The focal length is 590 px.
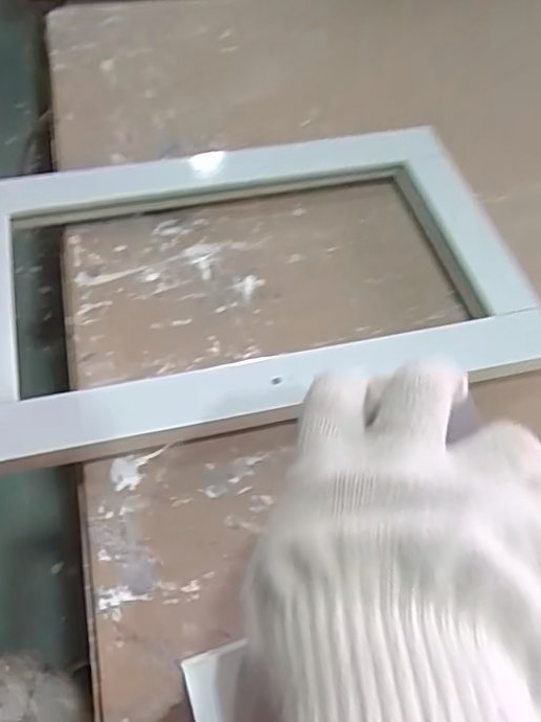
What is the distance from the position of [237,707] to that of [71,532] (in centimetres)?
101.2

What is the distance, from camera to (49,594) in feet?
3.479

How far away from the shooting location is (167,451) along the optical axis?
0.393m

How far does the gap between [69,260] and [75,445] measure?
7.21 inches

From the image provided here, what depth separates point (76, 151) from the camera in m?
0.596

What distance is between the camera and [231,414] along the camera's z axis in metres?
0.387

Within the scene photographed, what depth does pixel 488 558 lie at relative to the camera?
15.2cm

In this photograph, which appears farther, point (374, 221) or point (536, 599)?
point (374, 221)

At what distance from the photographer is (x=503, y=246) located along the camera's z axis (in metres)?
0.519

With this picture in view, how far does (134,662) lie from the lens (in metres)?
0.324

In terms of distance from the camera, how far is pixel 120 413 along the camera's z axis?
0.373 m

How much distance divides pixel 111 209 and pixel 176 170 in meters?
0.066

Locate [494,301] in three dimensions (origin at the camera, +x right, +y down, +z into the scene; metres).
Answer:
(0.183, -0.049, 0.498)

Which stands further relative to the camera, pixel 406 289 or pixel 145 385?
pixel 406 289

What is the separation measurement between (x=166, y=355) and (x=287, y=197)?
0.198m

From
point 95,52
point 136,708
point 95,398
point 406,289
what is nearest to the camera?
point 136,708

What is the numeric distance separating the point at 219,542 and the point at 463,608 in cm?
23.3

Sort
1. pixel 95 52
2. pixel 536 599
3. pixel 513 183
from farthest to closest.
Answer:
pixel 95 52 > pixel 513 183 > pixel 536 599

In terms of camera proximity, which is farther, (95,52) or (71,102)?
(95,52)

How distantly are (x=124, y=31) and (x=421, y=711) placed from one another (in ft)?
2.387

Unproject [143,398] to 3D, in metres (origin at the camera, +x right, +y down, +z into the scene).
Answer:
(-0.084, 0.025, 0.384)

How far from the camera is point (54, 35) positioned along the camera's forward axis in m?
0.660

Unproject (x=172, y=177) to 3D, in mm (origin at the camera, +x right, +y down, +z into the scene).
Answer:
(-85, -158, 499)
